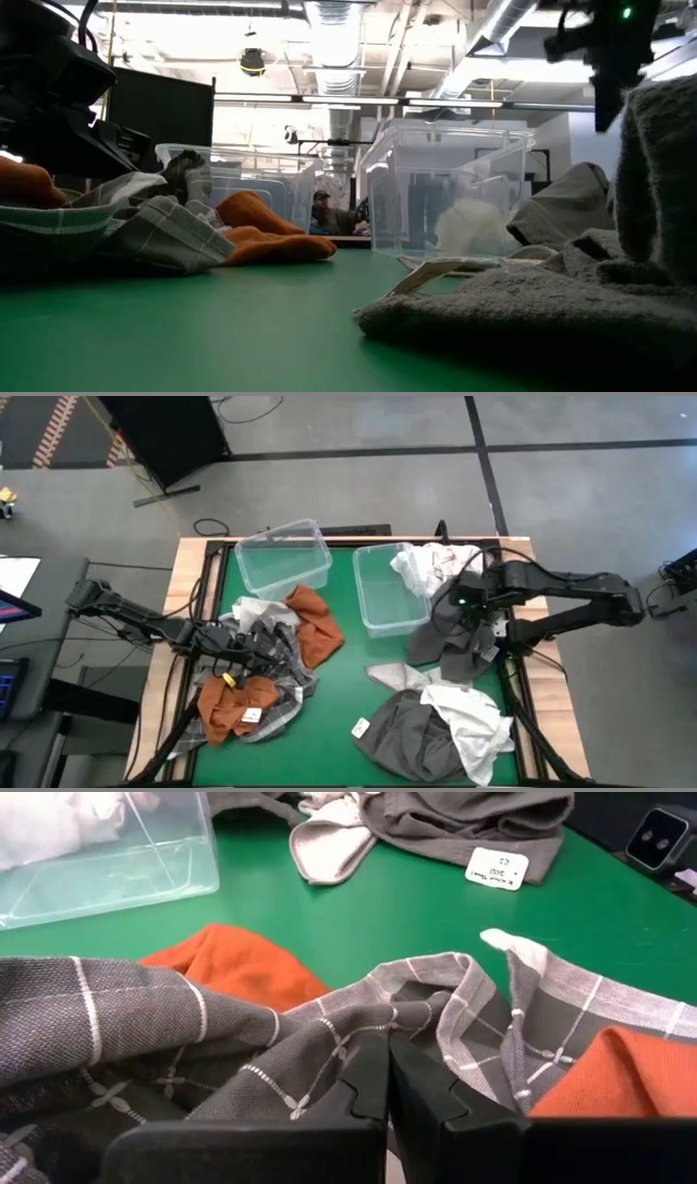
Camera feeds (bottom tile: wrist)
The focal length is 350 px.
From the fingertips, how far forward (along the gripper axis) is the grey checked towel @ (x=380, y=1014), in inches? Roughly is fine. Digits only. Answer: 2
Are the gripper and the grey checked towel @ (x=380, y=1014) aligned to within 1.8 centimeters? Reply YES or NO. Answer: YES
